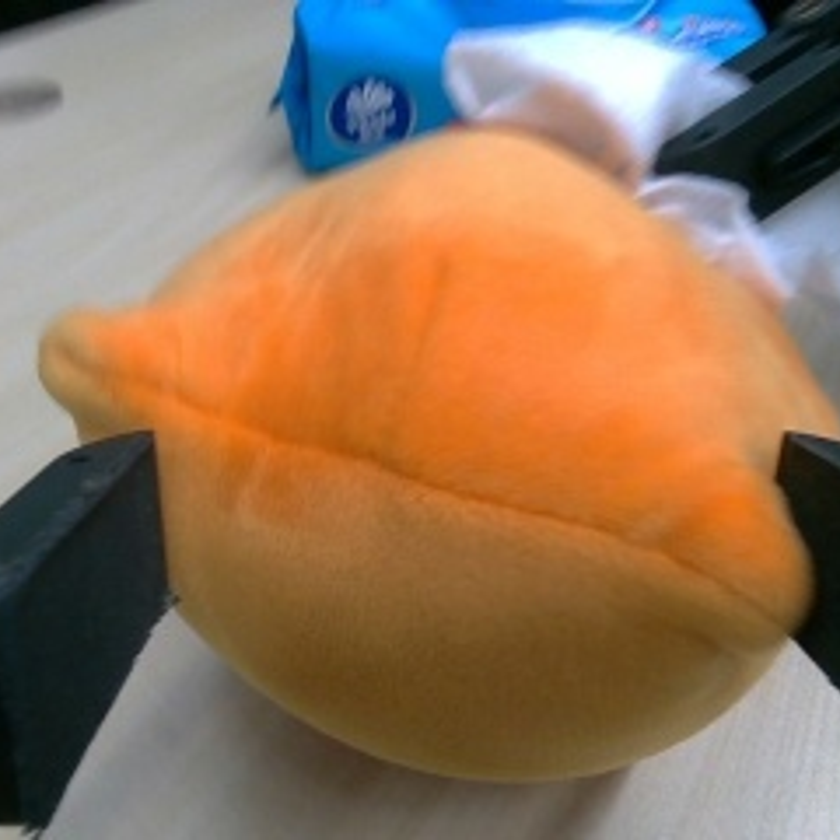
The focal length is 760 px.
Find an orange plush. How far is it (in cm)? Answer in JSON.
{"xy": [463, 393], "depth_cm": 9.9}
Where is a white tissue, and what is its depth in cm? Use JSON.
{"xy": [582, 82], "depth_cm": 12.9}
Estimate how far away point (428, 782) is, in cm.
15.3
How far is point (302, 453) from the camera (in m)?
0.105
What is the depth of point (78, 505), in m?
0.075
